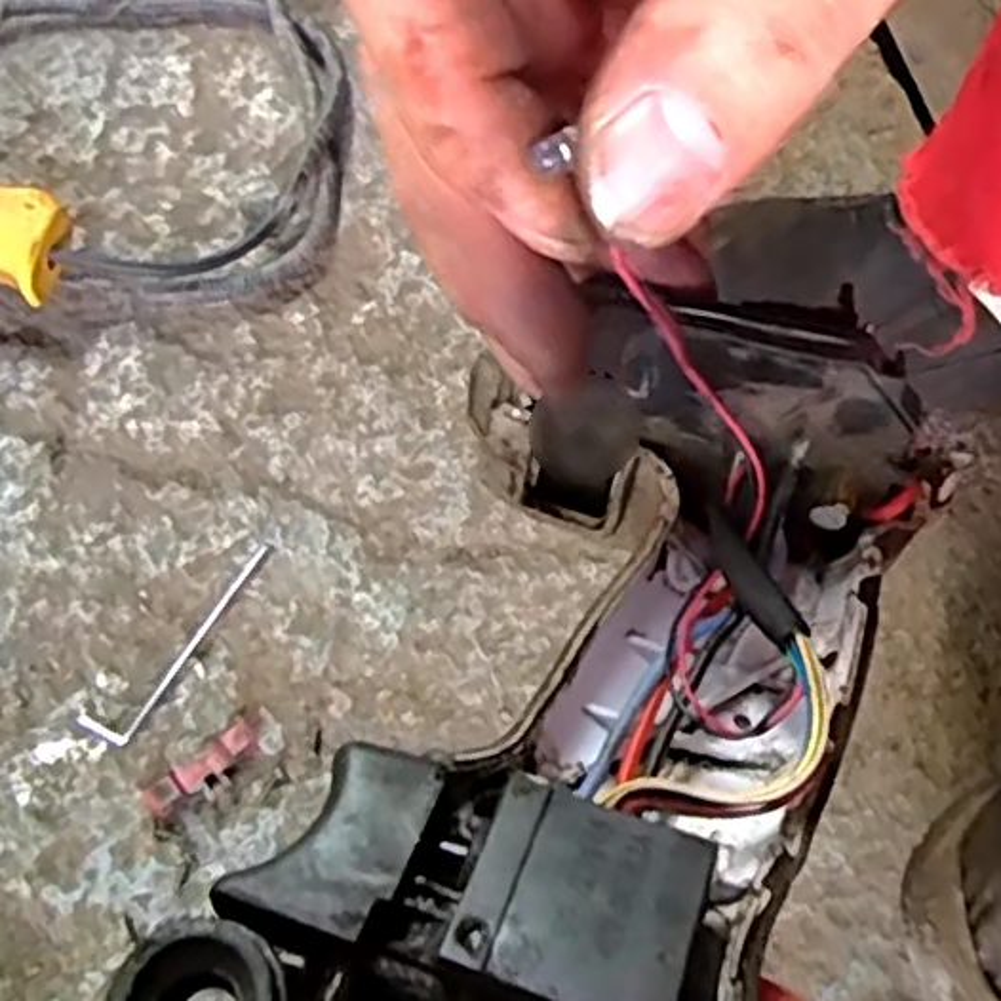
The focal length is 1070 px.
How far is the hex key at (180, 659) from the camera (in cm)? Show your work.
Endpoints: (81, 729), (273, 550)
Actual size: about 9.3 cm
Size in the image = sqrt((273 - 81)^2 + (729 - 550)^2) = 262 px
Distance from the camera = focal length * actual size / size in the image = 1070 * 9.3 / 262 = 38.0 cm
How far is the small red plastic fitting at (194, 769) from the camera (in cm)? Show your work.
Endpoints: (147, 812), (257, 726)
Actual size: about 4.7 cm
Size in the image = sqrt((257 - 147)^2 + (812 - 726)^2) = 140 px
Distance from the camera = focal length * actual size / size in the image = 1070 * 4.7 / 140 = 35.9 cm
